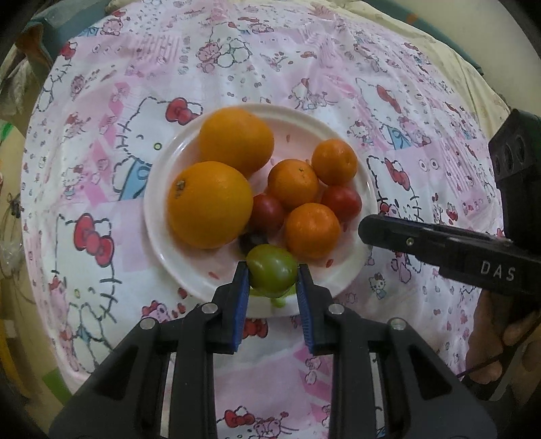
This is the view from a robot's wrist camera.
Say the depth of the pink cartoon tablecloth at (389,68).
I'd say 311 millimetres.

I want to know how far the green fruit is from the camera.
I'd estimate 110 millimetres.

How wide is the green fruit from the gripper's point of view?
Best guess: 27 millimetres.

